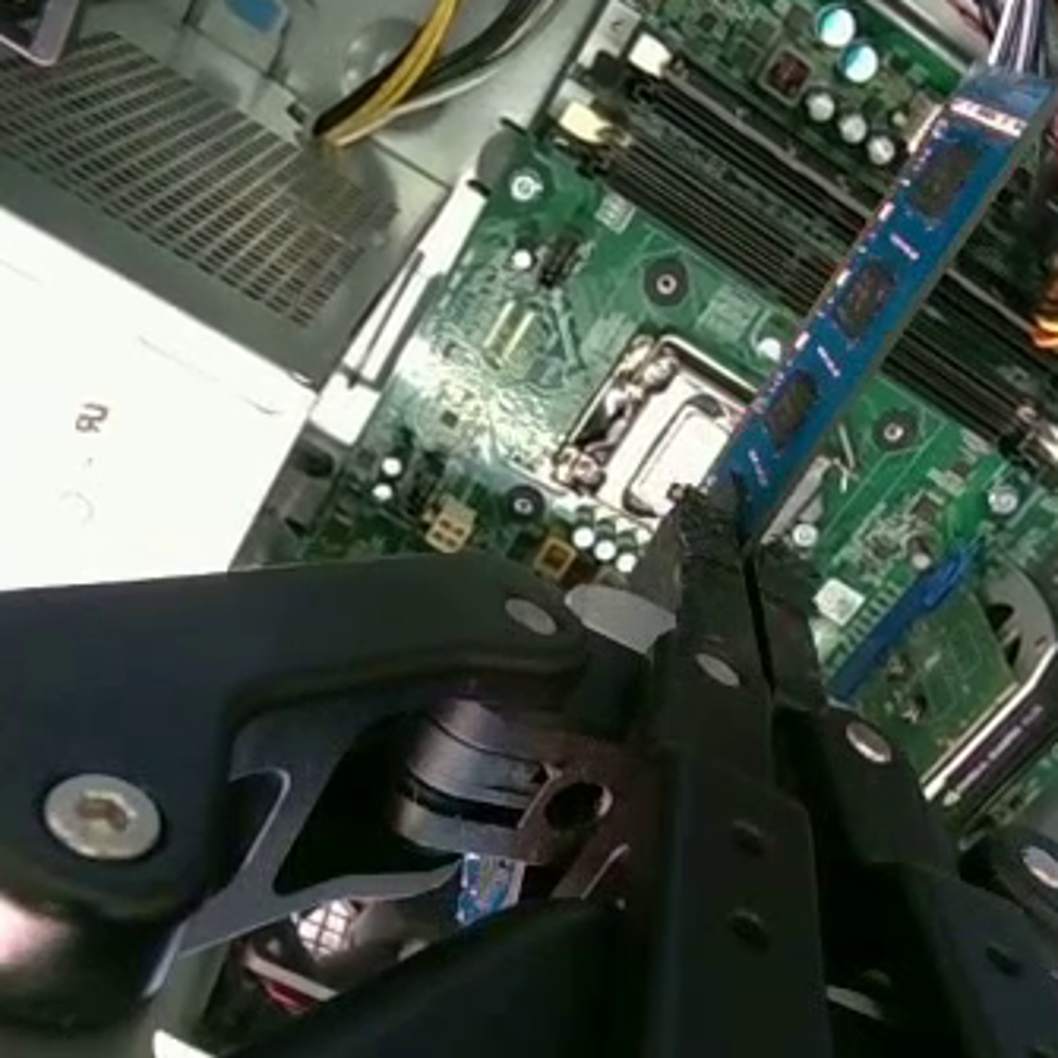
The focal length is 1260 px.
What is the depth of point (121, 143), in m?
0.227
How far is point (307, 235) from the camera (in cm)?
24.5
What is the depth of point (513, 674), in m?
0.107
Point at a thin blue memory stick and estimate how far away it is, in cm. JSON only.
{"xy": [980, 134], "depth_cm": 16.0}
